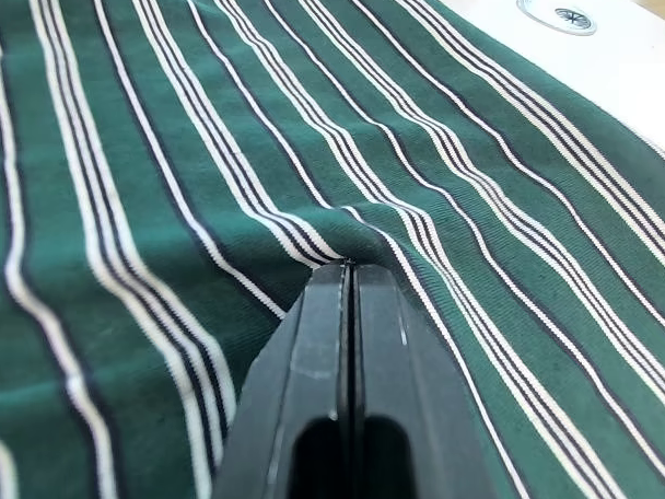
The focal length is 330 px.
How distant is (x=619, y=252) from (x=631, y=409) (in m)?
0.056

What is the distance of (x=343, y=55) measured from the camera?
0.169m

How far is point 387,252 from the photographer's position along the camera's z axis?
96 millimetres

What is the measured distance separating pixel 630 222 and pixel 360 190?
0.347 ft

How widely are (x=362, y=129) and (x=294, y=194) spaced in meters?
0.049

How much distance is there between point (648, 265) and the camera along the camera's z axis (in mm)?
116

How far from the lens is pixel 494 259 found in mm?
111

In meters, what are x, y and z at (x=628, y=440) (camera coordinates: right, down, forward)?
(0.084, 0.054, 0.088)

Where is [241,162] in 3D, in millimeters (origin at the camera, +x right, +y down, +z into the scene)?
(-30, -29, 113)

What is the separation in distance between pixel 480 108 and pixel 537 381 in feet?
0.383

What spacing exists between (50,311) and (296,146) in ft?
0.301

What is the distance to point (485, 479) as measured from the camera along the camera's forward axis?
0.047 m

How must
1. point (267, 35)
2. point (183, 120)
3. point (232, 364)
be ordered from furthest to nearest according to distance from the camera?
point (267, 35) > point (183, 120) > point (232, 364)

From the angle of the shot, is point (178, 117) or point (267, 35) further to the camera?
point (267, 35)

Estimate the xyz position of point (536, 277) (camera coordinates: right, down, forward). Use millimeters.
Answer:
(68, 9, 109)

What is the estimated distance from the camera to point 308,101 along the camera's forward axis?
0.478ft

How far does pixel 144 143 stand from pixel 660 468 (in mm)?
185

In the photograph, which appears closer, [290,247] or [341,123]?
[290,247]

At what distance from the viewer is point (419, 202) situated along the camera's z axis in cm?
12.0

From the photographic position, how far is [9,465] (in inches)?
3.38

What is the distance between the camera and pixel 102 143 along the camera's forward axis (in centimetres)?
11.4

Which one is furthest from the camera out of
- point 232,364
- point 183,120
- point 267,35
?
point 267,35
